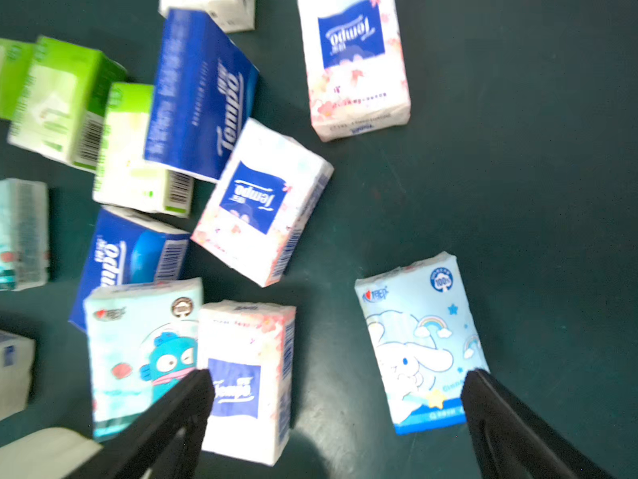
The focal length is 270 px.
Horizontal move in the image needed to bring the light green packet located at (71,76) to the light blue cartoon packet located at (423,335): right.
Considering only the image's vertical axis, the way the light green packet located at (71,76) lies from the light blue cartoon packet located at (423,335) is up.
